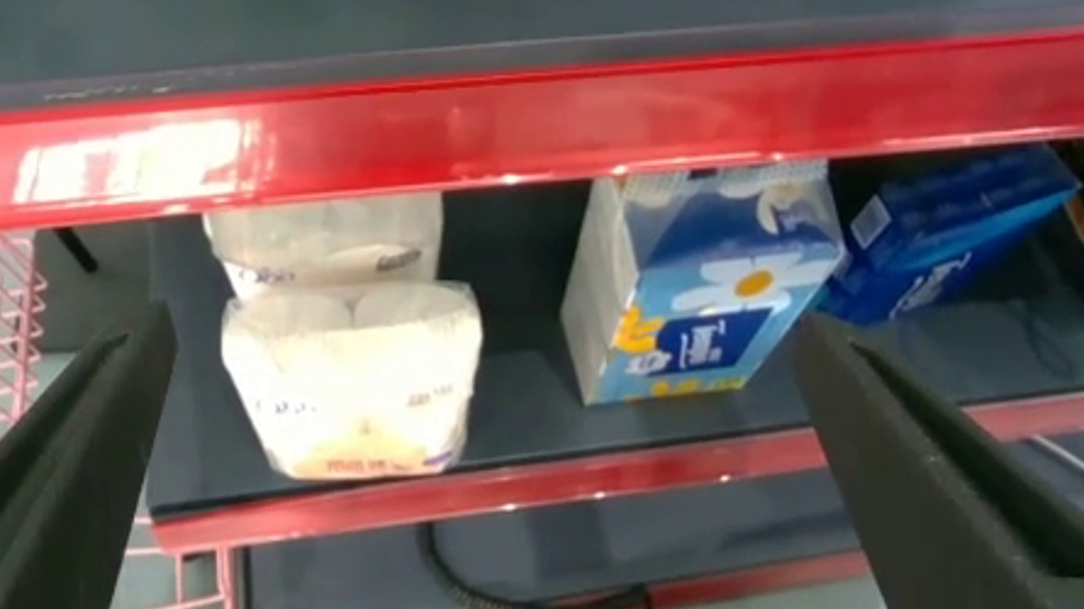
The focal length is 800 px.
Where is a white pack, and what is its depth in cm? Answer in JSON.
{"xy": [349, 359], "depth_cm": 49.6}
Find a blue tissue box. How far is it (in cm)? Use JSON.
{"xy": [707, 254], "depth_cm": 48.0}
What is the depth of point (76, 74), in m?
0.252
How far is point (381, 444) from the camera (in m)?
0.553
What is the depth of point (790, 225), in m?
0.483
